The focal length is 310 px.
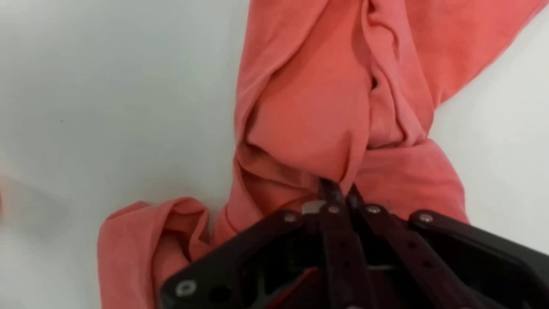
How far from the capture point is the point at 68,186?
0.242 metres

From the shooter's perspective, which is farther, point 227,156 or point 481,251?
point 227,156

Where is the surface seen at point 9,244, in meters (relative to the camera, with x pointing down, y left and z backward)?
(0.074, 0.222, -0.262)

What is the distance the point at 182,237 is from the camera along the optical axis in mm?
222

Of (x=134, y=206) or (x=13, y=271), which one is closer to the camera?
(x=134, y=206)

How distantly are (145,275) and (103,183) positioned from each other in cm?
8.2

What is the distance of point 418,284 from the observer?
8.1 cm

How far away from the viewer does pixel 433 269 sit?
86 millimetres

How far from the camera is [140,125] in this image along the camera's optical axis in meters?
0.223

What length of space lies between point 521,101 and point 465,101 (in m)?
0.030

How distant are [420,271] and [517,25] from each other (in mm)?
164

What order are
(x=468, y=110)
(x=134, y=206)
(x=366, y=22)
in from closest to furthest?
1. (x=366, y=22)
2. (x=468, y=110)
3. (x=134, y=206)

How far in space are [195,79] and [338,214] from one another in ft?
0.456

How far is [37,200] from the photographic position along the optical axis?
0.817 ft

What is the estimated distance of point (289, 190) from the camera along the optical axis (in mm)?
195

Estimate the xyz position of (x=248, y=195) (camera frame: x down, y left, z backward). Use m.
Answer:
(0.025, 0.018, -0.196)

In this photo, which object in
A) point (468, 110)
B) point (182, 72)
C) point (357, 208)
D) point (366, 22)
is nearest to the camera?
point (357, 208)

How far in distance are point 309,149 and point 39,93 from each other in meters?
0.204

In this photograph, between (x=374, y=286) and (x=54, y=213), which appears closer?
(x=374, y=286)

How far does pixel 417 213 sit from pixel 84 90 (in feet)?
0.745

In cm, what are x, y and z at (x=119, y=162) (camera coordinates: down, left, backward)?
(0.5, 11.6, -23.2)

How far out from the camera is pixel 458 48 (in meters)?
0.177

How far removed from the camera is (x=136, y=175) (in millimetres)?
232
